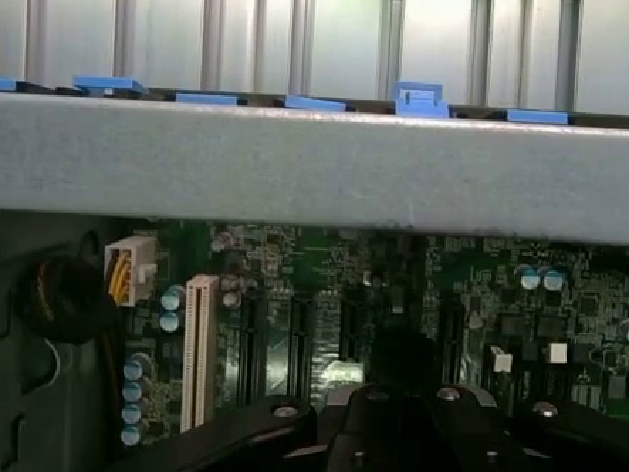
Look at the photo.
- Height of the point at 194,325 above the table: 1.2 inches
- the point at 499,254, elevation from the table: 0.8 inches
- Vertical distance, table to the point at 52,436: 2.2 inches
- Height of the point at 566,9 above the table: 0.0 inches
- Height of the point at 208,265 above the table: 0.8 inches
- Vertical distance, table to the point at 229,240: 0.8 inches
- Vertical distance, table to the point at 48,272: 2.9 inches
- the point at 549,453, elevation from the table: 6.1 inches
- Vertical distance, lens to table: 9.8 inches
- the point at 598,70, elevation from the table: 0.0 inches
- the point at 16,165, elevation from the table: 6.7 inches
